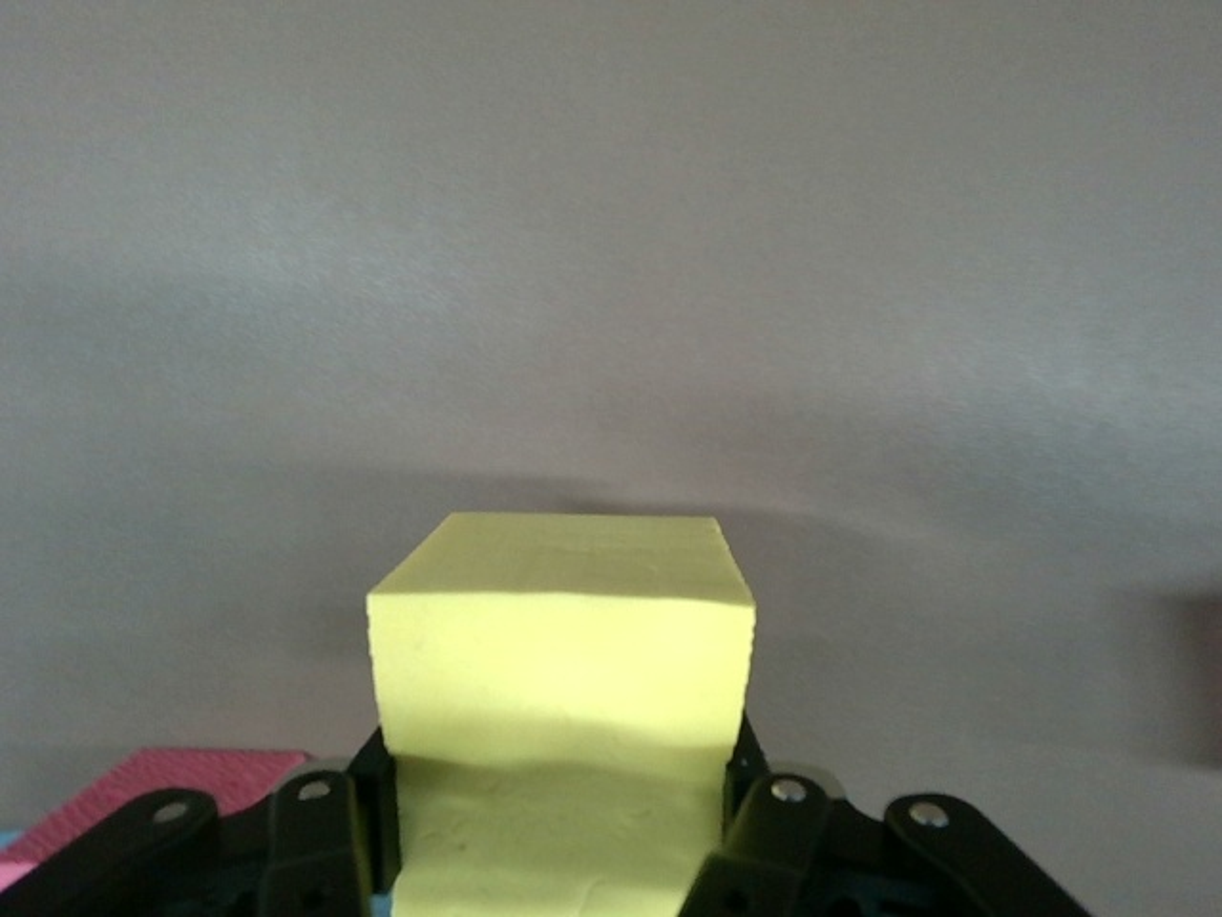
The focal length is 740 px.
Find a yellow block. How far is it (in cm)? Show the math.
Pixel: (562, 658)
Endpoints: (380, 715), (739, 715)
Size in the image = 739 - 380 = 359 px
Real size ≈ 6.0 cm
Distance from the camera = focal length · real size / size in the image = 740 · 6.0 / 359 = 12.4 cm
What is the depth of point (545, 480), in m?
0.232
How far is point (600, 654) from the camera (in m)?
0.119
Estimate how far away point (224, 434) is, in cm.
23.4
